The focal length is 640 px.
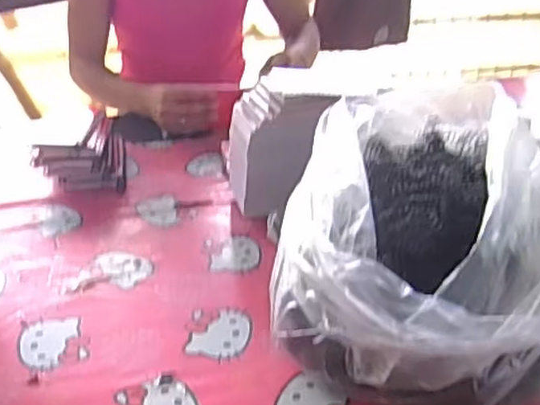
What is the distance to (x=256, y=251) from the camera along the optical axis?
0.829 m

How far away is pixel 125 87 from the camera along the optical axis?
4.097 ft

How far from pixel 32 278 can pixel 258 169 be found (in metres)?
0.315

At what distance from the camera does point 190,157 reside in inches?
42.02

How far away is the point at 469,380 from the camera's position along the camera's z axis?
0.563 m

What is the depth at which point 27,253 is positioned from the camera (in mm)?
811

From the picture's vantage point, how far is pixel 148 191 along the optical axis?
0.963 m

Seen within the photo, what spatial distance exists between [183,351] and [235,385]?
7.4 cm

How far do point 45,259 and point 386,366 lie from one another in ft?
1.508

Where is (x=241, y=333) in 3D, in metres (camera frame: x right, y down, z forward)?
(-0.032, 0.145, 0.690)

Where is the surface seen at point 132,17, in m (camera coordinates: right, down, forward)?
(-0.283, -0.365, 1.352)

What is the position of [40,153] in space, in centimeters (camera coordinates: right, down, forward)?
(-33.4, -6.8, 92.7)

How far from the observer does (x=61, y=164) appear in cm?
92.8

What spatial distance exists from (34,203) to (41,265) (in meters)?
0.151

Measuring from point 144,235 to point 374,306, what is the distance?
408 millimetres

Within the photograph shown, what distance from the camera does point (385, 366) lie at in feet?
1.866

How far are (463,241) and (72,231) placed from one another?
1.687 feet

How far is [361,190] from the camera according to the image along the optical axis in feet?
2.155
